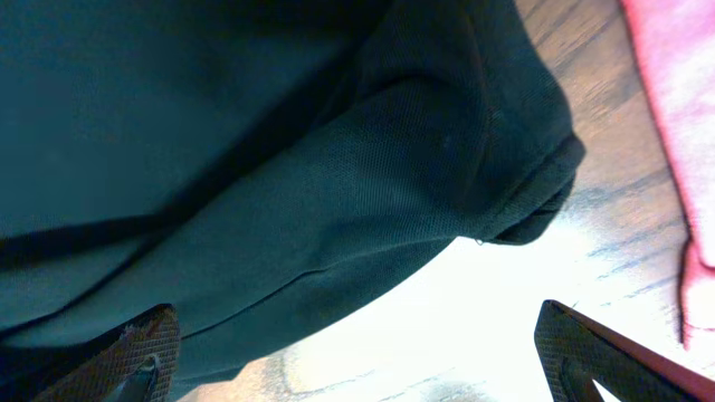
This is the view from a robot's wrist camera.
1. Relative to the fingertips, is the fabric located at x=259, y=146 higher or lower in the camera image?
higher
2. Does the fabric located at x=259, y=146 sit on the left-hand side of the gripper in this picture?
yes
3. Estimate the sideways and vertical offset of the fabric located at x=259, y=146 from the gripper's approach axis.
left 4.2 cm and up 2.6 cm
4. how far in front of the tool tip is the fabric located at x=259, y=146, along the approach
~8.3 cm
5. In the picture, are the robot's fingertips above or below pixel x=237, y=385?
above
